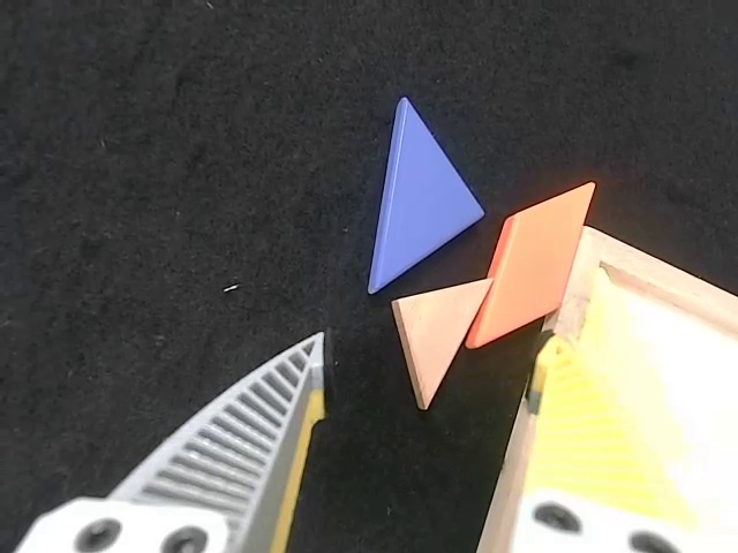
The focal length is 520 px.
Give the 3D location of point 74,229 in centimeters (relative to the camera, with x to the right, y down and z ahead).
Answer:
(-8.1, -1.2, 15.2)

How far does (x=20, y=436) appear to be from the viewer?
0.140 meters

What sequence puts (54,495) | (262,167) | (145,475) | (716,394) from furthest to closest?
(716,394) → (262,167) → (54,495) → (145,475)

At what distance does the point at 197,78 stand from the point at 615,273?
156 mm

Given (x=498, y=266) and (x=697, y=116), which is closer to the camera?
(x=498, y=266)

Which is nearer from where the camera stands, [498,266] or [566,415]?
[566,415]

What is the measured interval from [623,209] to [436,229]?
7.8 cm

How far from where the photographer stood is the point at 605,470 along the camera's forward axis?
0.288 ft

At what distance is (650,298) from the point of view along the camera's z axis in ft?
0.618

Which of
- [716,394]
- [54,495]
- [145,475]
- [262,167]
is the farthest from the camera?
[716,394]

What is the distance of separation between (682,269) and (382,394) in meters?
0.124

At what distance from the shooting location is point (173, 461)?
0.094 meters

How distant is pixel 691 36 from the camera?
0.215 metres

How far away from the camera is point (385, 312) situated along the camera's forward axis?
0.552 ft

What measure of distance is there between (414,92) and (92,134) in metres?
0.105

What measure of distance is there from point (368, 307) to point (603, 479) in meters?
0.092

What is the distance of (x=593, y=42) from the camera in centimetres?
20.4

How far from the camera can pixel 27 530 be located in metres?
0.136

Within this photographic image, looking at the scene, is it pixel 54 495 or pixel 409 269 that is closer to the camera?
pixel 54 495

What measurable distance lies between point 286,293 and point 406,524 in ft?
0.259

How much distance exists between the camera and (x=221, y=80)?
170mm

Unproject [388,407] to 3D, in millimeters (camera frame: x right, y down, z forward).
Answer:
(10, 43, 163)

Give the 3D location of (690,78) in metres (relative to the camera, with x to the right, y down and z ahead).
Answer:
(0.134, -0.077, 0.211)
